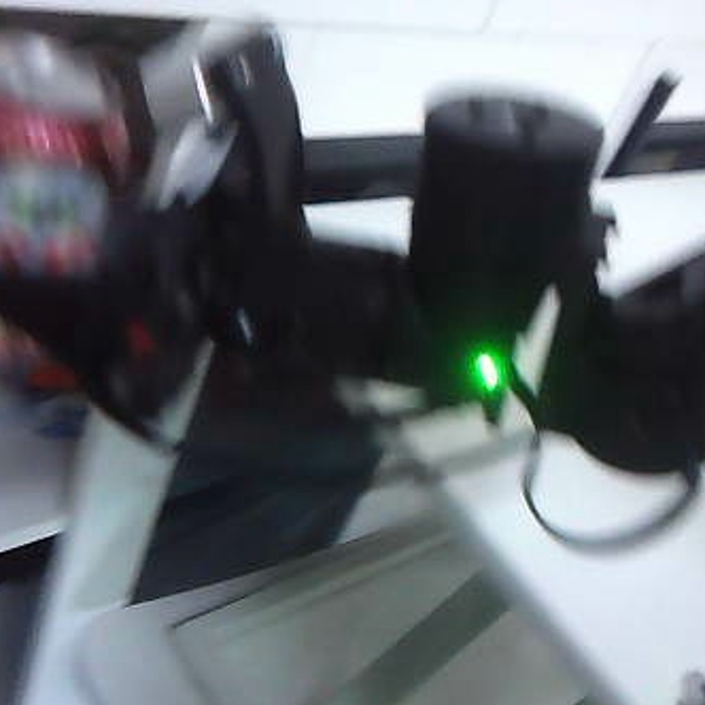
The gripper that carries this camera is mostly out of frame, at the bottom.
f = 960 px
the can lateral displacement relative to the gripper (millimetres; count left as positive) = 116
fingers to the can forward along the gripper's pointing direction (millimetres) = 242
